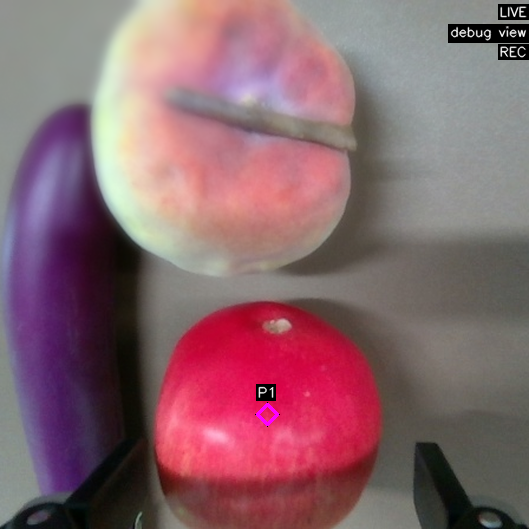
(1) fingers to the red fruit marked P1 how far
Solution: 5.2 centimetres away.
